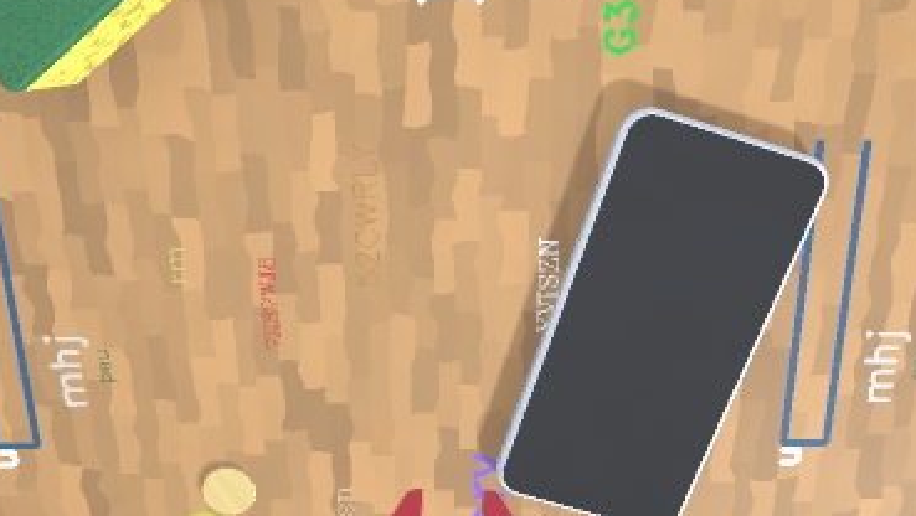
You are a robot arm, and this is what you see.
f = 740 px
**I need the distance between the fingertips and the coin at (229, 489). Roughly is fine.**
19 cm away.

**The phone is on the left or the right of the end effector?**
Right, no doubt.

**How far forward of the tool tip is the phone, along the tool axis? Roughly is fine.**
13 cm forward.

